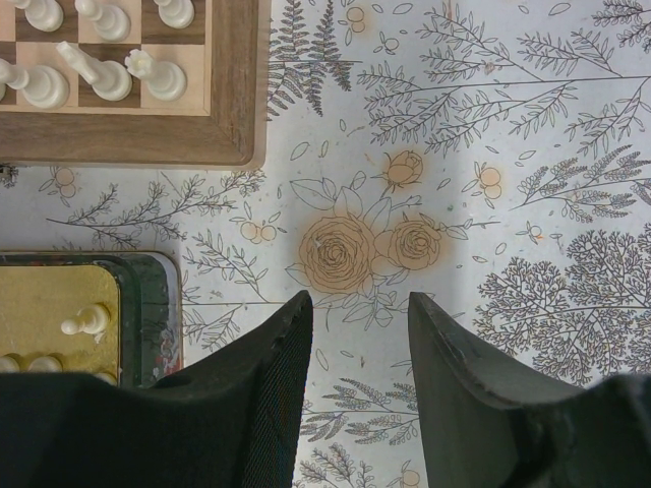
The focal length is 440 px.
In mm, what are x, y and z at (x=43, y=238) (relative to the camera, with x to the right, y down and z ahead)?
(-154, -3, 253)

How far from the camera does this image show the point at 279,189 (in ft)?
0.775

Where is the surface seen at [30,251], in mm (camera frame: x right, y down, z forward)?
(-161, 4, 254)

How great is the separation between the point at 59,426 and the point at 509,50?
24.6cm

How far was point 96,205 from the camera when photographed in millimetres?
249

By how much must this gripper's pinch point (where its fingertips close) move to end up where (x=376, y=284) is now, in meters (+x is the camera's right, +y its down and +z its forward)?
(0.015, 0.001, 0.083)

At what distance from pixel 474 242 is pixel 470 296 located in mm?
28

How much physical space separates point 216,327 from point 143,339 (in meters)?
0.044

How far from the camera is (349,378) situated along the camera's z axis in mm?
235

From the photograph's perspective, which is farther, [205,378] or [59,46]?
[59,46]

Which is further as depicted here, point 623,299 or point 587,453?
point 623,299

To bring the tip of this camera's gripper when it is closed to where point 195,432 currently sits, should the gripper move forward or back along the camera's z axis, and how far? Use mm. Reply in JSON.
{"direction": "back", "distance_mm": 99}

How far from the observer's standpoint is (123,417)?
4.0 cm

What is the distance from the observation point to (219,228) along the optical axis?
0.790 ft

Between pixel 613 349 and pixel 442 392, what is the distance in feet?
0.619

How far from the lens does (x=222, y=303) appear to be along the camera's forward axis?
0.242 metres

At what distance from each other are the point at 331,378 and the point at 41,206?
7.24 inches

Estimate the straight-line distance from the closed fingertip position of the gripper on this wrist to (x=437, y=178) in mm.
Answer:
105

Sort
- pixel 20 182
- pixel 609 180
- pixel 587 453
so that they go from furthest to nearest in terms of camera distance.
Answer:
pixel 20 182
pixel 609 180
pixel 587 453

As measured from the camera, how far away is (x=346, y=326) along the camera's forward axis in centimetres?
23.4

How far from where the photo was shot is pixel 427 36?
224mm

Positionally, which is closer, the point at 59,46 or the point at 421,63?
the point at 59,46

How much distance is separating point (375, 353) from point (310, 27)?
17.5 cm

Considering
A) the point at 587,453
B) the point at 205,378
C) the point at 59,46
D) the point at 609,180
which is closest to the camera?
the point at 587,453

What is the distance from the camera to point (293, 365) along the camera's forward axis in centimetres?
10.5

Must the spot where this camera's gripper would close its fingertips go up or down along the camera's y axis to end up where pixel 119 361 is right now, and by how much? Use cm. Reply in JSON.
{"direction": "down", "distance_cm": 2.9}

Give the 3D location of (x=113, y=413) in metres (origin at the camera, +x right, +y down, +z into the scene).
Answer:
(-0.018, 0.014, 0.038)
